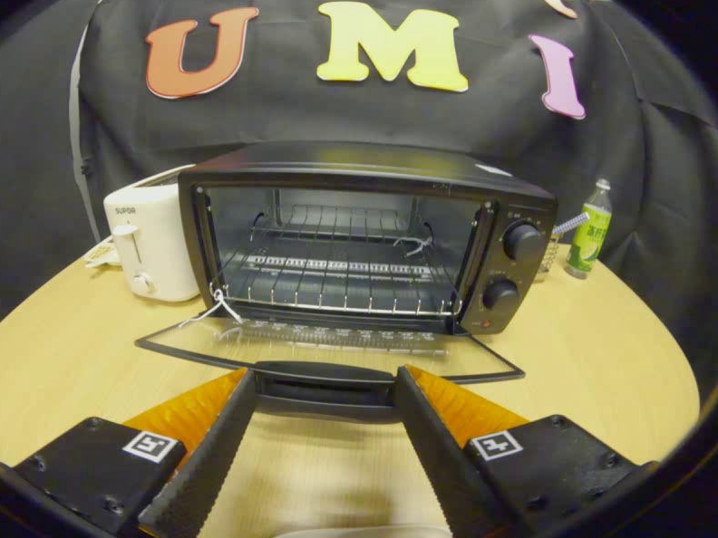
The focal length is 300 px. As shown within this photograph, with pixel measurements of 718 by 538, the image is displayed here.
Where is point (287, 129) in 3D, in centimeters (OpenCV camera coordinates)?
(-14.2, -33.6, 54.7)

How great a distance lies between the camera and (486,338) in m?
0.312

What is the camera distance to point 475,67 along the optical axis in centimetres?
49.3

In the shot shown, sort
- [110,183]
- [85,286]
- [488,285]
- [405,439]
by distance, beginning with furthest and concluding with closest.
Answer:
1. [110,183]
2. [85,286]
3. [488,285]
4. [405,439]

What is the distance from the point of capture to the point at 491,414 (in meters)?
0.094

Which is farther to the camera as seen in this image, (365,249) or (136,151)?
(136,151)

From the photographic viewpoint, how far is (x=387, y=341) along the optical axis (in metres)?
0.300

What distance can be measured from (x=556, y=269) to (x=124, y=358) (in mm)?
692

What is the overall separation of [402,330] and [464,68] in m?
0.663

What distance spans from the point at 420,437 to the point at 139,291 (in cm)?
37.3

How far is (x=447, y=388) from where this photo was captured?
0.397ft

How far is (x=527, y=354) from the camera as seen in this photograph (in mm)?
288

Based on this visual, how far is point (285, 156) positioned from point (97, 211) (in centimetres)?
77.9

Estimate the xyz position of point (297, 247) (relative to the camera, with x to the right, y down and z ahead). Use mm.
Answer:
(-82, -33, 394)

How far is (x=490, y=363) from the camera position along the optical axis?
0.277 meters

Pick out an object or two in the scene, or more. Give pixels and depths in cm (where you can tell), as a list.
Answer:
- wooden table (57, 363)
- green bottle (589, 233)
- white toaster (152, 242): 26.9 cm
- black toaster oven (364, 236): 44.2 cm

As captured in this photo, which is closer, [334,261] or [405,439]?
[405,439]

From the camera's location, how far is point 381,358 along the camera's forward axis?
0.279 metres
